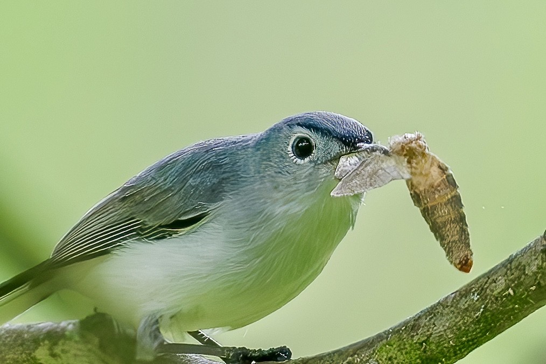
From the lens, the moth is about 181 millimetres away.
